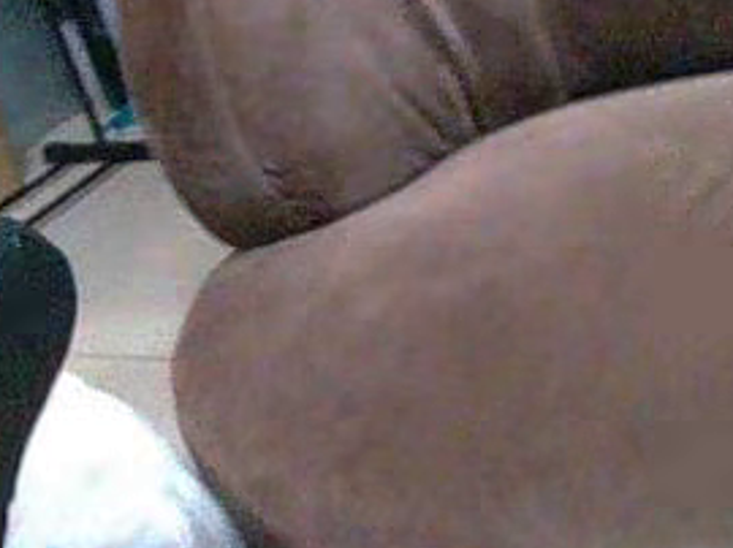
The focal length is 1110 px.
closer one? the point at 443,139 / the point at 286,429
The point at 286,429
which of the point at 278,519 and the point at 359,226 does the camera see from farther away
The point at 359,226
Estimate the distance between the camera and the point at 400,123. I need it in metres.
0.830m
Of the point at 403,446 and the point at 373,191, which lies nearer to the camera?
The point at 403,446
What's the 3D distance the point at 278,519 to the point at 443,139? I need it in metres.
0.371m
